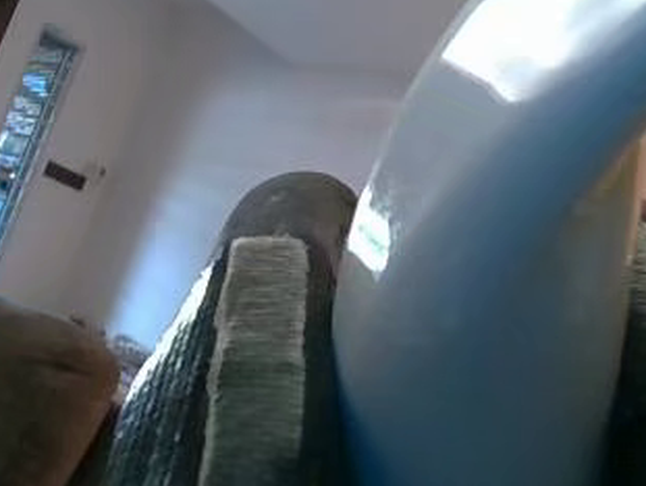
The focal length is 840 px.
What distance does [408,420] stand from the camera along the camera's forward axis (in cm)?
6.0

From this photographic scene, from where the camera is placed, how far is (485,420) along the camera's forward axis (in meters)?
0.060

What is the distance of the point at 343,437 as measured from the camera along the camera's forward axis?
0.200 feet

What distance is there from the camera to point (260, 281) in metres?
0.064

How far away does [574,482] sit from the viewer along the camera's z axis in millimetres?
65

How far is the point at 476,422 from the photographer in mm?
60

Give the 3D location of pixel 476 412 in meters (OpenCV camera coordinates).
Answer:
(0.010, 0.012, 0.059)

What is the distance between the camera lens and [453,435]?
6.0cm

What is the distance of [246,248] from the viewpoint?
6.6cm

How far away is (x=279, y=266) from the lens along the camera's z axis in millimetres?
66
